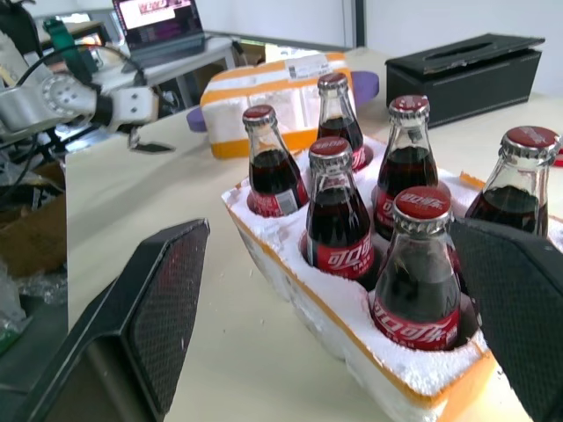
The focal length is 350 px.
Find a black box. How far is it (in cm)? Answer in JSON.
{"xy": [484, 74], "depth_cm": 53.2}
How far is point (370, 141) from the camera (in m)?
0.363
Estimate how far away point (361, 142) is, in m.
0.350
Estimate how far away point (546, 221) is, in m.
0.211
